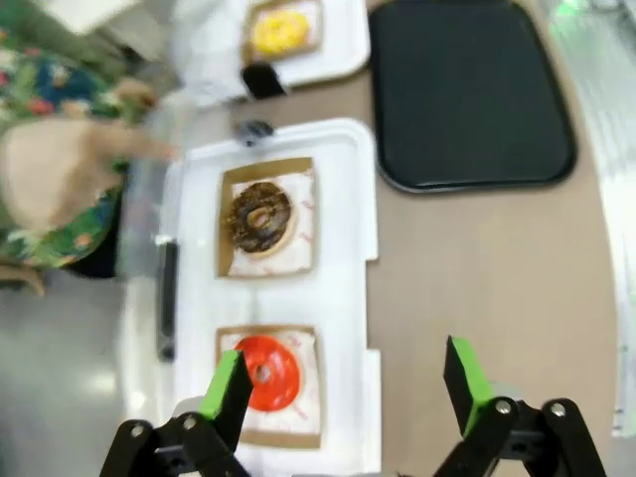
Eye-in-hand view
Operator: i need the depth for the point at (531, 397)
Robot: 33.5 centimetres
Operator: Between the point at (510, 379) and the point at (625, 308), what's the distance?
Robot: 19.9 centimetres
Operator: distance camera the point at (417, 412)
Robot: 37.0 centimetres
Operator: For my depth test, please say which of the point at (235, 287) and the point at (510, 379) is the farther object.
Robot: The point at (235, 287)
Operator: If I drew a straight line from the point at (531, 397) to the point at (469, 299), how long would it be?
Robot: 14.0 centimetres
